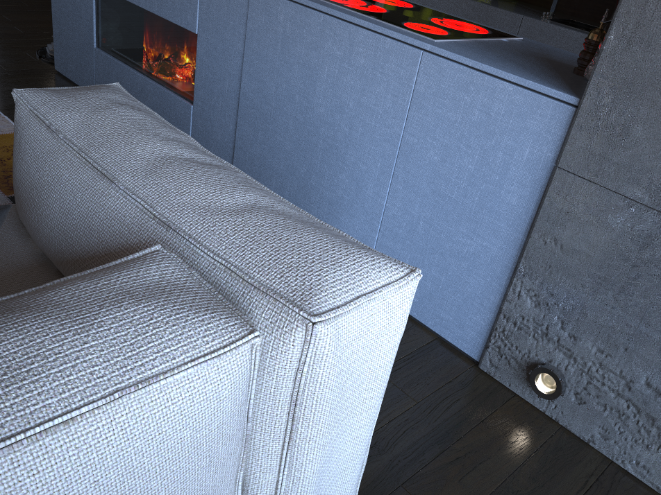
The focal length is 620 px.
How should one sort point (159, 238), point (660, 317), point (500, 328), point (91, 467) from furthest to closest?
point (500, 328)
point (660, 317)
point (159, 238)
point (91, 467)

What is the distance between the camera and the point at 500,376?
181 centimetres

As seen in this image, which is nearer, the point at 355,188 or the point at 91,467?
the point at 91,467

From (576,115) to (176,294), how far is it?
1.08m

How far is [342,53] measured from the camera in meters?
1.96

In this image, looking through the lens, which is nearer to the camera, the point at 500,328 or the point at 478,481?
the point at 478,481

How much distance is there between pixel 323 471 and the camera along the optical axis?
1065 millimetres

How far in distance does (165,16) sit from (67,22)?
3.20 feet

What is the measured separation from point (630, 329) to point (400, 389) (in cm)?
62

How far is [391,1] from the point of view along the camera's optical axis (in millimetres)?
2321

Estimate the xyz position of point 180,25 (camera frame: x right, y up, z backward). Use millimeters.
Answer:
(-615, 915, -2547)

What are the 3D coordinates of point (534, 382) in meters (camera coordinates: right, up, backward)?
(0.57, -0.37, -1.70)

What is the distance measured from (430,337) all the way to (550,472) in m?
0.55

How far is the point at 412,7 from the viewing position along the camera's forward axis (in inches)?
88.8

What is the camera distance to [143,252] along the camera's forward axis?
934 mm

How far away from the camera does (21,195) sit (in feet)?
4.34

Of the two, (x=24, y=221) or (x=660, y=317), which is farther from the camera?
(x=660, y=317)

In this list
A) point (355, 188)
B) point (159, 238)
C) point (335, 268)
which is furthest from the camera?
point (355, 188)

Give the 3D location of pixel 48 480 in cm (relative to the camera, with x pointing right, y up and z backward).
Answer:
(-30, -25, -65)

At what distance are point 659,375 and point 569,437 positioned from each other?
1.07ft

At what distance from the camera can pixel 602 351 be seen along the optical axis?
156 centimetres

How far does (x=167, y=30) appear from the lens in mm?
2658

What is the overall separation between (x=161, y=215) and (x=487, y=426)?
3.52 feet
